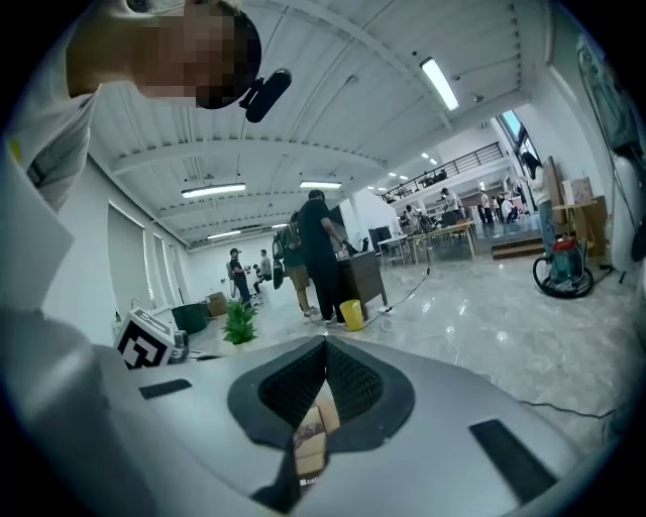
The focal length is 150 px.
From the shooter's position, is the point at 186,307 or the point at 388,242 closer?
the point at 186,307

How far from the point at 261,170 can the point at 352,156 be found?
1.912 meters

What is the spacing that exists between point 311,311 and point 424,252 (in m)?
3.112

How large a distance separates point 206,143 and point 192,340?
10.794 ft

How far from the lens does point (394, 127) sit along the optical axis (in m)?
2.184

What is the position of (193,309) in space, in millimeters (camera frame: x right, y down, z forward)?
(-2901, 1098, 2679)

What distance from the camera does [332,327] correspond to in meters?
1.676

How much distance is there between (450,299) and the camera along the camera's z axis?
1371 mm

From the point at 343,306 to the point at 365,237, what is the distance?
11.285ft

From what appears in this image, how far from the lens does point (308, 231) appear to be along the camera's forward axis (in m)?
1.569

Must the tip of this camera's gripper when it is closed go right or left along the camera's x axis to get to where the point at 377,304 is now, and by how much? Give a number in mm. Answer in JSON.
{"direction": "right", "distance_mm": 704}

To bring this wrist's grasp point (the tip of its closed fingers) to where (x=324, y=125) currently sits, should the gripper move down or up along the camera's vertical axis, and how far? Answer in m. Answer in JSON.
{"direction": "up", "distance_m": 2.150}

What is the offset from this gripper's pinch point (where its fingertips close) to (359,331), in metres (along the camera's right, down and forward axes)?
(0.355, 0.664, 1.317)

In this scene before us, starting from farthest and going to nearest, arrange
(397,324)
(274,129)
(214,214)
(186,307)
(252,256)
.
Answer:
(252,256)
(214,214)
(186,307)
(274,129)
(397,324)

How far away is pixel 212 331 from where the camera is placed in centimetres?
254.2

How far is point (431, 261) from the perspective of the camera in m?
3.211

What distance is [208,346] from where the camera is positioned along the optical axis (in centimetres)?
184.0

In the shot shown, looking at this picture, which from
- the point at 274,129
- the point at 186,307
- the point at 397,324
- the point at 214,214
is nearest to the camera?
the point at 397,324

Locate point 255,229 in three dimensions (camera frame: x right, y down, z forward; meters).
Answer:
(-2.413, -1.053, 5.043)

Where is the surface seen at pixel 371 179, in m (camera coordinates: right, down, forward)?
(1.351, -2.311, 3.995)

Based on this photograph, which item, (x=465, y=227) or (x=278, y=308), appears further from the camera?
(x=278, y=308)

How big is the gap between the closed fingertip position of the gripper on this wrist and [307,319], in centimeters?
219.5

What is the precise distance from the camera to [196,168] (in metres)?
1.852

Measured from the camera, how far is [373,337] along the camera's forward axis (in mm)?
1248

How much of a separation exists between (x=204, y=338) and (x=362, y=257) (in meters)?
3.052

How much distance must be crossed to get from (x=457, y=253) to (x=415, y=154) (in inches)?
96.26

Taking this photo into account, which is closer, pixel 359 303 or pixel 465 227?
pixel 359 303
